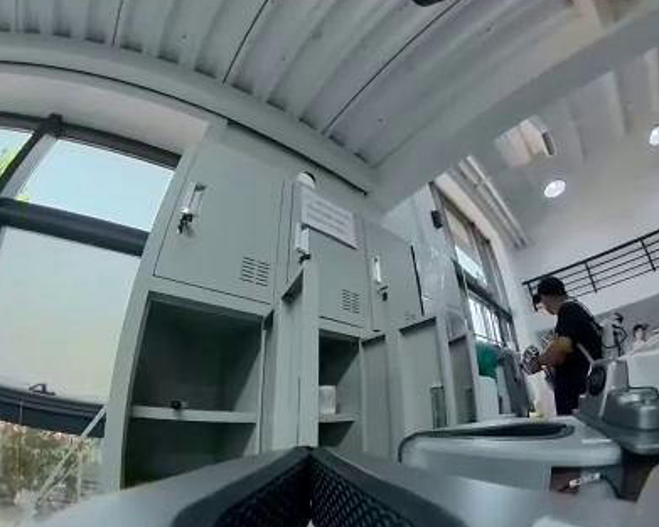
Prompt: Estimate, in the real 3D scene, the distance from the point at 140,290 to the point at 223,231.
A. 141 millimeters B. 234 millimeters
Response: B. 234 millimeters

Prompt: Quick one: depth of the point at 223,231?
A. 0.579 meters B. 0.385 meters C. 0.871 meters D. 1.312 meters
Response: A. 0.579 meters

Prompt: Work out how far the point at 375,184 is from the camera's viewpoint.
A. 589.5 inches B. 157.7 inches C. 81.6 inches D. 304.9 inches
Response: C. 81.6 inches

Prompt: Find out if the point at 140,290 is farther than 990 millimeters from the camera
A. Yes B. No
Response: B. No

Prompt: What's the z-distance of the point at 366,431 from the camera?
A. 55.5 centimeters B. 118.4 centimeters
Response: A. 55.5 centimeters

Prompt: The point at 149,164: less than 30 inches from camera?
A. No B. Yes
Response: A. No

